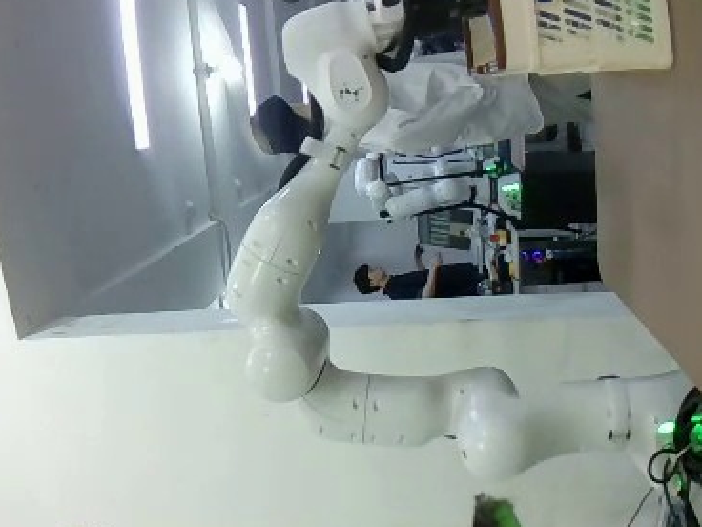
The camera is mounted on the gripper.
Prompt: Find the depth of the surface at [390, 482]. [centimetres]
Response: 214.0

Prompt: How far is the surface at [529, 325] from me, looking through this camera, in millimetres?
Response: 1933

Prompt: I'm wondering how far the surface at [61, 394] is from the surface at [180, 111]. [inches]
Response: 86.0

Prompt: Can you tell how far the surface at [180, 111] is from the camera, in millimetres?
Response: 3898

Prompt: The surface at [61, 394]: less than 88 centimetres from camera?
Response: no

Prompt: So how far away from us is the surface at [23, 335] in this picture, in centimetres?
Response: 217.7

